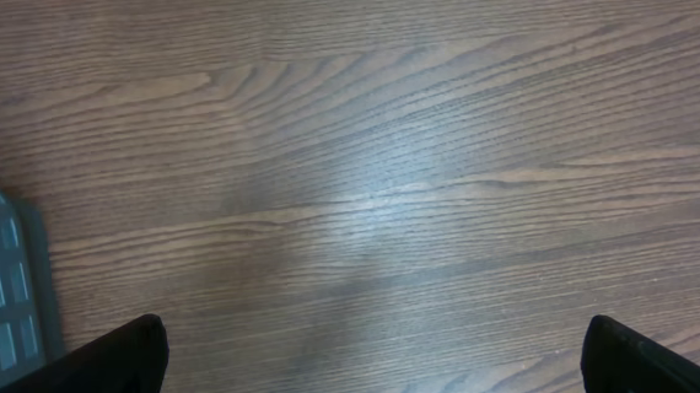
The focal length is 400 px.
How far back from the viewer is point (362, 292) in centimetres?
33.4

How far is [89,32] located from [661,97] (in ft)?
1.673

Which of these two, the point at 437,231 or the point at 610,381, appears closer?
the point at 610,381

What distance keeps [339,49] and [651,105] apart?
0.292 m

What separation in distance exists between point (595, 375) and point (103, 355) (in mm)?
99

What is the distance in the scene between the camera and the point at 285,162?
0.339m

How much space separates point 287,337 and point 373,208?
12.8 centimetres

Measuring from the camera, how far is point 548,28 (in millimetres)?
355

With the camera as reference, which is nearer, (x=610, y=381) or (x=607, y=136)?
(x=610, y=381)

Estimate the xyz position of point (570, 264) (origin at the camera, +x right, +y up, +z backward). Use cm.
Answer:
(19.4, -6.0, -34.1)

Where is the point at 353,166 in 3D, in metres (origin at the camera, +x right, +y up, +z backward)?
(0.003, 0.026, -0.341)

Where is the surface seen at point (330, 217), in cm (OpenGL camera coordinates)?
(-1.6, -1.8, -33.7)

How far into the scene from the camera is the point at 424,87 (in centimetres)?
34.8

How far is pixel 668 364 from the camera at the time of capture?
0.220ft

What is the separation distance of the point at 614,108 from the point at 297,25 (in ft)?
0.970

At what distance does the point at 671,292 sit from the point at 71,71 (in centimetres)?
55.3

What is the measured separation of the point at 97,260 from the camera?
0.329 m

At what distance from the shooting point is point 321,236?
13.22 inches

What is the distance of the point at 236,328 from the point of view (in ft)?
1.078

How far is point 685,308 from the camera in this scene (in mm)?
341

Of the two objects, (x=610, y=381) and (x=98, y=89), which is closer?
(x=610, y=381)
